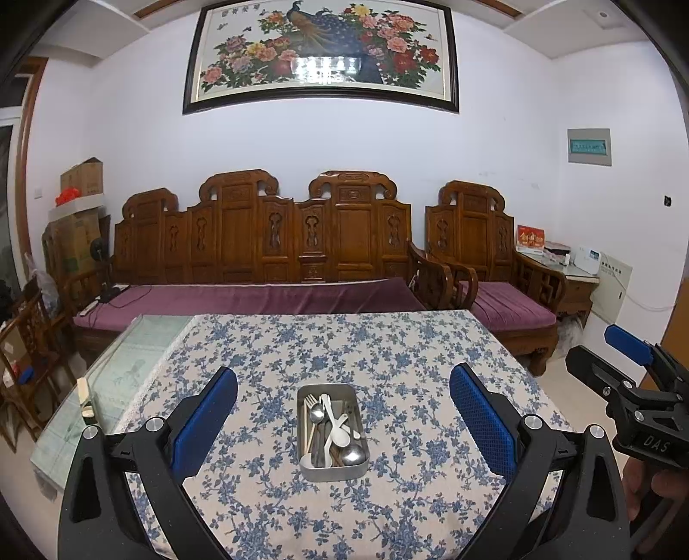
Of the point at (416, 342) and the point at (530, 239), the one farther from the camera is the point at (530, 239).
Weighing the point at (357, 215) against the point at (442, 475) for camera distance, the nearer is the point at (442, 475).
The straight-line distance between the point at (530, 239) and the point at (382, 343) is 158 centimetres.
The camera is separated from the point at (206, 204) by 143 centimetres.
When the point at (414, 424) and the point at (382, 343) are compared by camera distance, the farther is the point at (382, 343).
